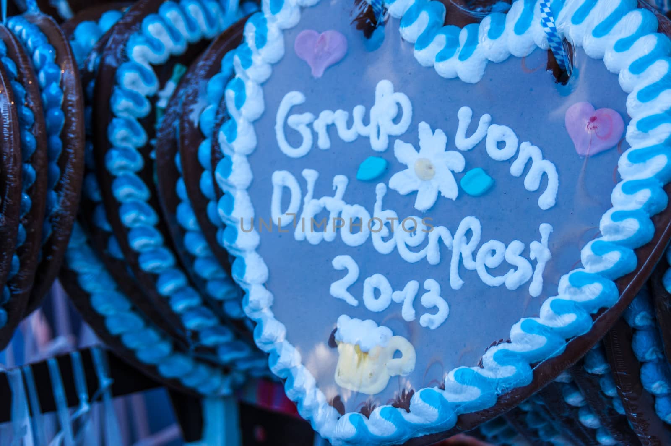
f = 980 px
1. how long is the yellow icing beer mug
3.7 cm
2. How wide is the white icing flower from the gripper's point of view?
3.8 cm
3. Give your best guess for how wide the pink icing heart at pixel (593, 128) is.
2.4 cm
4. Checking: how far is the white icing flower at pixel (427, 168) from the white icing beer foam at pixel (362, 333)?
8.0 cm
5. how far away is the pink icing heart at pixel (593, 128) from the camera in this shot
39.3 cm
